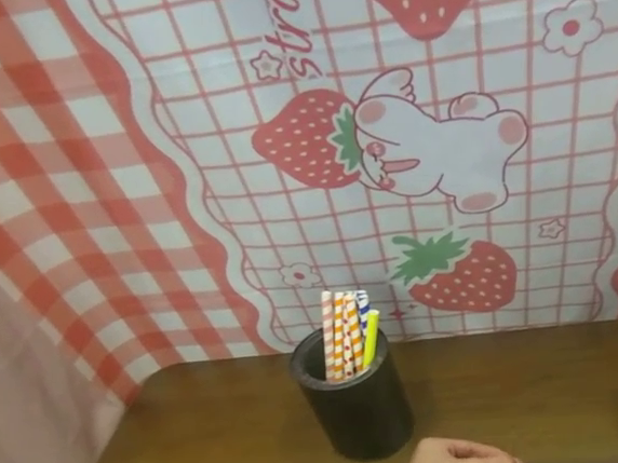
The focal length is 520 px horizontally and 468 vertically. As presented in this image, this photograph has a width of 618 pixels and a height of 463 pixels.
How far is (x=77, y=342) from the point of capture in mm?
685

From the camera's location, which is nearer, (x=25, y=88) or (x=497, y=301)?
(x=25, y=88)

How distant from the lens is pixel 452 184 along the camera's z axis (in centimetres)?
51.3

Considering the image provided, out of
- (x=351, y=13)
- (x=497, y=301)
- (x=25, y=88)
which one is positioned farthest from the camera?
(x=497, y=301)

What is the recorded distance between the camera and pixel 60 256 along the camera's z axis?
0.660 metres

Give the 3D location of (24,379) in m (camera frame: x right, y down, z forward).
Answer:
(-0.295, 0.174, 0.584)

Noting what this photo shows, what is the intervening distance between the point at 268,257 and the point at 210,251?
68 mm

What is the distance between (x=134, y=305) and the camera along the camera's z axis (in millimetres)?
721

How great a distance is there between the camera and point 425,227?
555 millimetres

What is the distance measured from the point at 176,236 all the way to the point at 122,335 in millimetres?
216

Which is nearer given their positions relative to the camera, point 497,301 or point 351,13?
point 351,13

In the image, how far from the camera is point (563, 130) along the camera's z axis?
1.505ft

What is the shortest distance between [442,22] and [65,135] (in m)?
0.372

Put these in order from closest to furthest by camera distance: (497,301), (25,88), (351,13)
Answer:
(351,13) → (25,88) → (497,301)

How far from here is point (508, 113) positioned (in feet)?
1.499

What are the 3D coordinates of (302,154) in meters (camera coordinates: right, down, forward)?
(-0.004, -0.081, 0.522)

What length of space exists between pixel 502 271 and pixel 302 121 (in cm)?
28.8

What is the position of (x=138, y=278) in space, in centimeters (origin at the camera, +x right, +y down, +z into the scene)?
(-21.0, 6.7, 68.7)

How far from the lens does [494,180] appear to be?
19.73 inches

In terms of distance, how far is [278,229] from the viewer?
23.27 inches

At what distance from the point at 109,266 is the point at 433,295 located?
39.6 cm

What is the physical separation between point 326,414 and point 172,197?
0.298 meters
